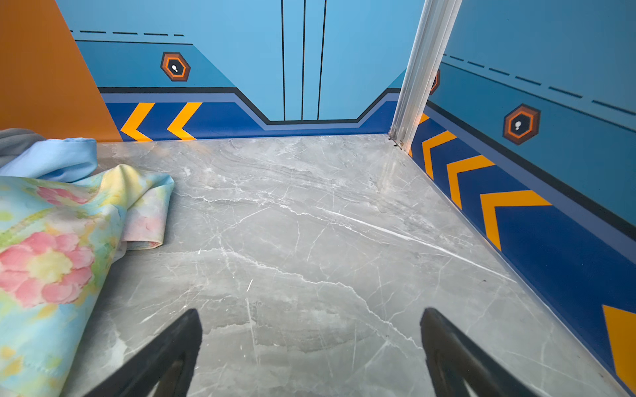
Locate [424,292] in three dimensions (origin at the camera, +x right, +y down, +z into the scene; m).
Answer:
(0.113, 0.094, 0.223)

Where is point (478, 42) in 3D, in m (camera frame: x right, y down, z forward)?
(0.256, -0.213, 0.340)

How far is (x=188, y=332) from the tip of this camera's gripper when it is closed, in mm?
46

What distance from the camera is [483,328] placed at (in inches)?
7.91

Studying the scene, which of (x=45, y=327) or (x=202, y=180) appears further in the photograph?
(x=202, y=180)

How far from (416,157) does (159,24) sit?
1.734ft

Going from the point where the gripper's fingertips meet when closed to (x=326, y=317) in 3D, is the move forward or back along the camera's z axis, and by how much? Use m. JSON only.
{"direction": "forward", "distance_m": 0.106}

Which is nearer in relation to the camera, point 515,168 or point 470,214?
point 515,168

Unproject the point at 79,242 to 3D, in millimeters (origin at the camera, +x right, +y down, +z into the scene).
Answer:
(-180, 37, 174)

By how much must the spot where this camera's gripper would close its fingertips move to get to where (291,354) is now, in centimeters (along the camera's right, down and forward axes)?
(-1.5, 7.1, 8.4)

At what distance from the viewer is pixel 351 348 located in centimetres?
18.3

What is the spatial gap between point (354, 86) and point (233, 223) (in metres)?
0.356

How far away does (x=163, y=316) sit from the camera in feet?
0.635

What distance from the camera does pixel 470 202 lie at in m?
0.370

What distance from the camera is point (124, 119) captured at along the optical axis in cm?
42.3

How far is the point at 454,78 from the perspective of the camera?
38.7 centimetres

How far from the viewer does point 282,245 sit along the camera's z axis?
10.09 inches

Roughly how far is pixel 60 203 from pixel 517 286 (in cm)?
43.5

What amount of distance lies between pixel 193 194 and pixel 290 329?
0.714 feet

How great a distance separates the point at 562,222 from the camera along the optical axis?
25.2 centimetres

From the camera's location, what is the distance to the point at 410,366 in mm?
176

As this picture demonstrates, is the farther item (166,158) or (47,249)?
(166,158)

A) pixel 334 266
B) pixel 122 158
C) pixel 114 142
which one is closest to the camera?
pixel 334 266

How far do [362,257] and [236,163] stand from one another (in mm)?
249

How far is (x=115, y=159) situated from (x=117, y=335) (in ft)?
0.958

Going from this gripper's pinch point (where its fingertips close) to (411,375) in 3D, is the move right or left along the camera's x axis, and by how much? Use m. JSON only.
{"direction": "right", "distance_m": 0.079}

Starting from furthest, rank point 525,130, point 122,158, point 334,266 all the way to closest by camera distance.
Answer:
1. point 122,158
2. point 525,130
3. point 334,266
